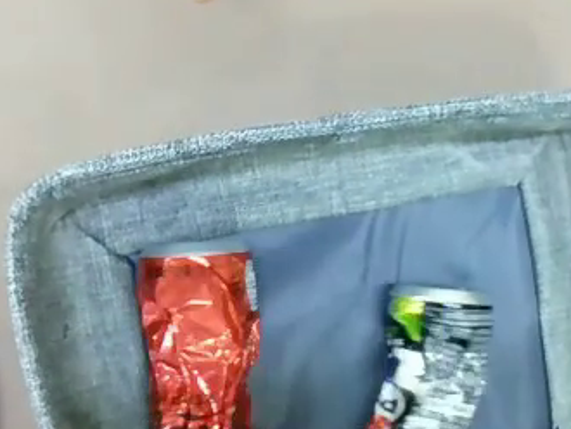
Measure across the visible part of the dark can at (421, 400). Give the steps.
Actual size: about 4.7 cm
Edges: (380, 392), (475, 411)
Size in pixels = sqrt((475 - 380)^2 + (411 - 392)^2) = 97 px
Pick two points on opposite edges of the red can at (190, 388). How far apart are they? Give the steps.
Actual size: about 4.6 cm
Edges: (150, 392), (247, 383)
Size in pixels = sqrt((247 - 150)^2 + (392 - 383)^2) = 97 px
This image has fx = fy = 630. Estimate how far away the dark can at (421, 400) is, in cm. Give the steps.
Distance from the camera = focal length * actual size / size in pixels = 630 * 4.7 / 97 = 30.5 cm
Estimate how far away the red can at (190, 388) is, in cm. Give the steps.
Distance from the camera = focal length * actual size / size in pixels = 630 * 4.6 / 97 = 29.9 cm
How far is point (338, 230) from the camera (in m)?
0.320
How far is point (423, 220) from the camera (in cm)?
32.5
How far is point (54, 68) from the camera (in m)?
0.307
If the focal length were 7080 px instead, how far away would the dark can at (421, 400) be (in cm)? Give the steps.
Distance from the camera = focal length * actual size / size in pixels = 7080 * 4.7 / 97 = 343.1 cm
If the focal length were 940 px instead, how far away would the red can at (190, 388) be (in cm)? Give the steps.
Distance from the camera = focal length * actual size / size in pixels = 940 * 4.6 / 97 = 44.6 cm
